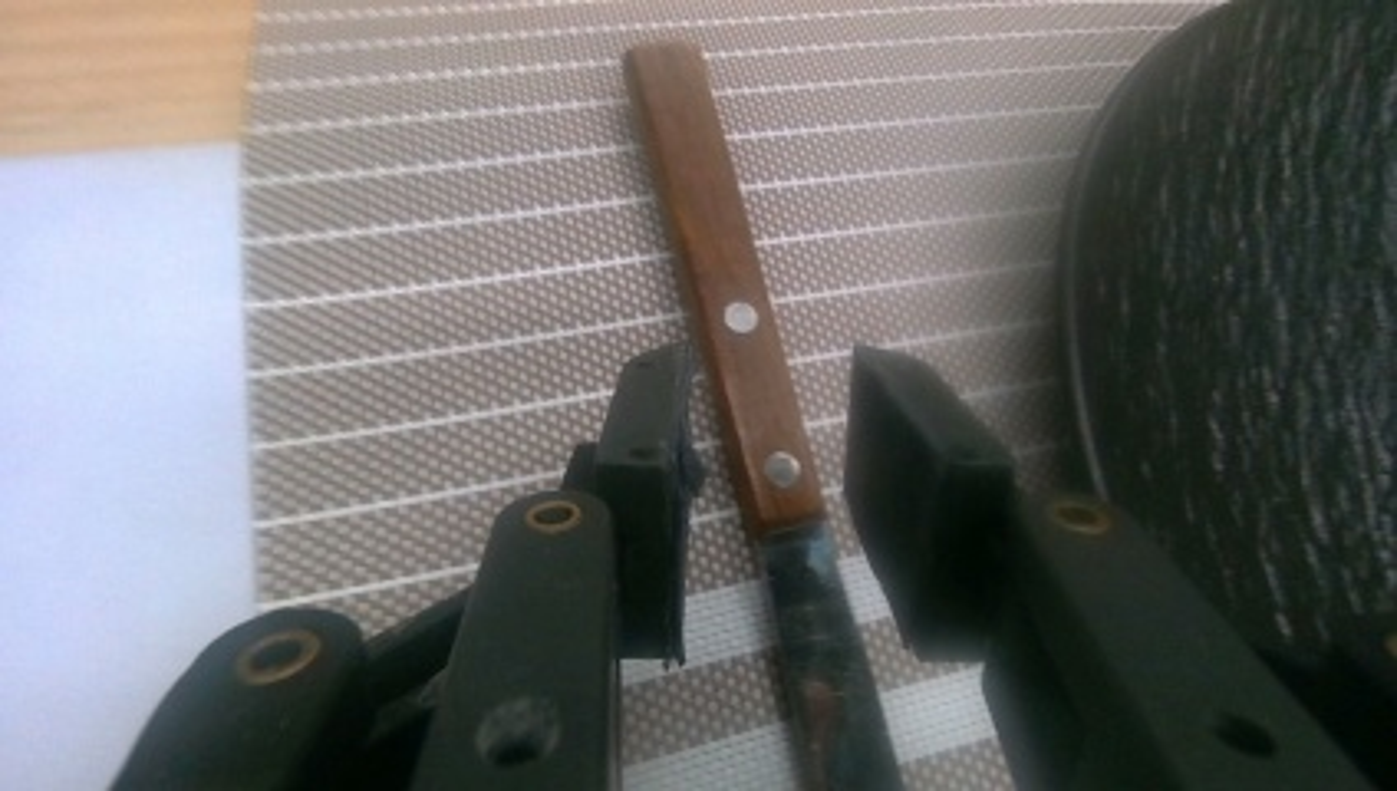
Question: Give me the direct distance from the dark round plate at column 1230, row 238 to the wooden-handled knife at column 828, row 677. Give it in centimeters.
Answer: It comes to 12.0 centimeters.

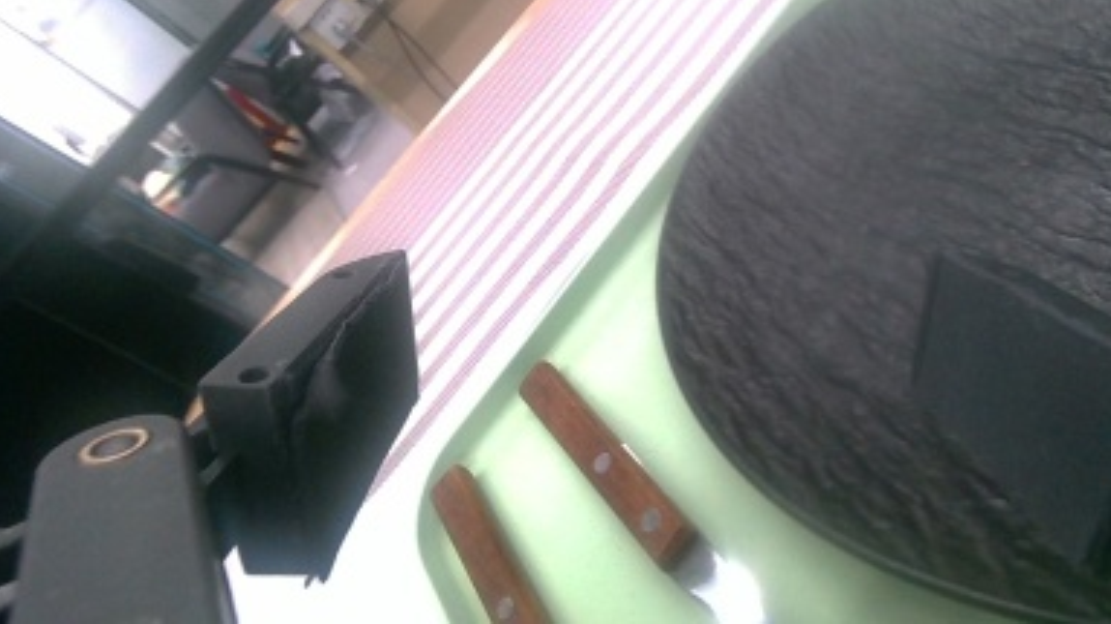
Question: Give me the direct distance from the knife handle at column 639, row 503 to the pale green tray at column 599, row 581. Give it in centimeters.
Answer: It comes to 3.1 centimeters.

